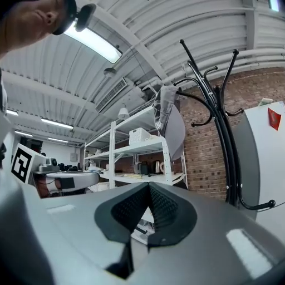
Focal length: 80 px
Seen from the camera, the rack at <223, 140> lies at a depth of 0.2 m.
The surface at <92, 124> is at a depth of 3.3 m.
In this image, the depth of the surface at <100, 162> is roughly 3.0 m.
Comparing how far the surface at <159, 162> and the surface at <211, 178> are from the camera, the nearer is the surface at <211, 178>.
